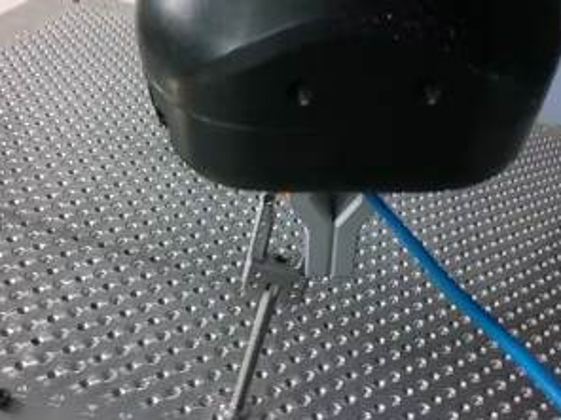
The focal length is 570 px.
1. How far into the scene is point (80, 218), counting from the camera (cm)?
45.9 cm
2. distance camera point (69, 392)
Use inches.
13.1 in
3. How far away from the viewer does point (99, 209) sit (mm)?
475 mm
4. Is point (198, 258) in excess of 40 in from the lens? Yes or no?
No
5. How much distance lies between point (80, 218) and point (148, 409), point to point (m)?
0.184 m
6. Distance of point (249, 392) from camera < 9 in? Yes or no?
No
